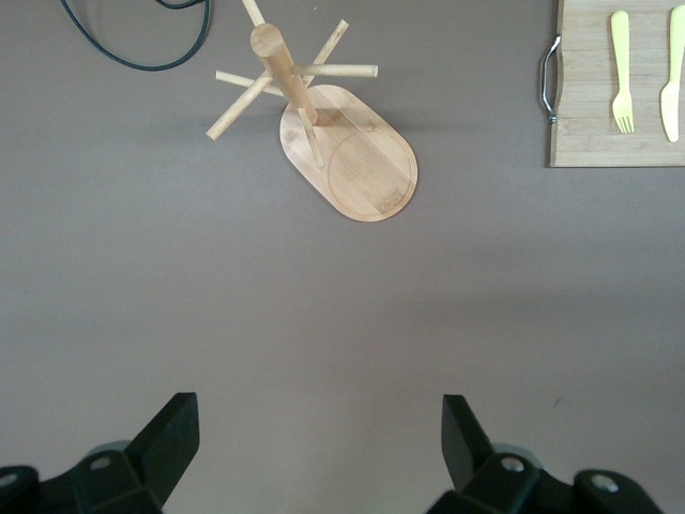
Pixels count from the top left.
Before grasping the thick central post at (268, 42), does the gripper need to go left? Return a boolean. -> True
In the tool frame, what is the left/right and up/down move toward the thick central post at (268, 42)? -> 1.9 inches to the left and 8.4 inches up
